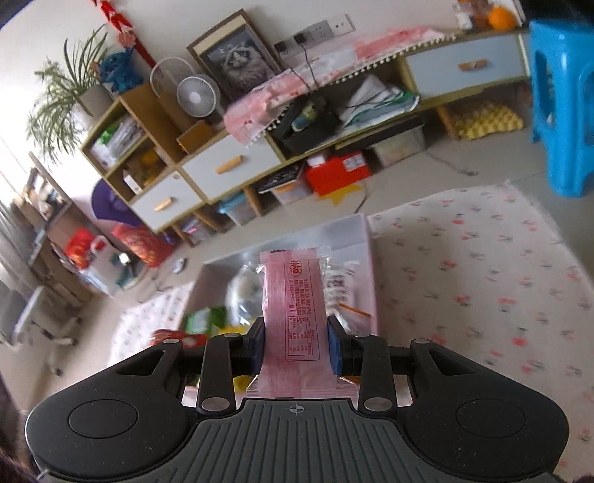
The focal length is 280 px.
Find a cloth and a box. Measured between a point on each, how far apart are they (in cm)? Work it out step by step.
Cloth: at (475, 272), depth ≈ 23.0 cm
Box: at (339, 171), depth ≈ 97.3 cm
Gap in the image plane ≈ 32.6 cm
Depth gap = 97.3 − 23.0 = 74.3 cm
Straight-line distance = √(gap in the image plane² + depth gap²) = √(32.6² + 74.3²) = 81.1 cm
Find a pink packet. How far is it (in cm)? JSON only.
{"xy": [296, 366], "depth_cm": 11.4}
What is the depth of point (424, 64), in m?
0.654
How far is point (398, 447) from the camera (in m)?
0.042
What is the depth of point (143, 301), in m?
1.303
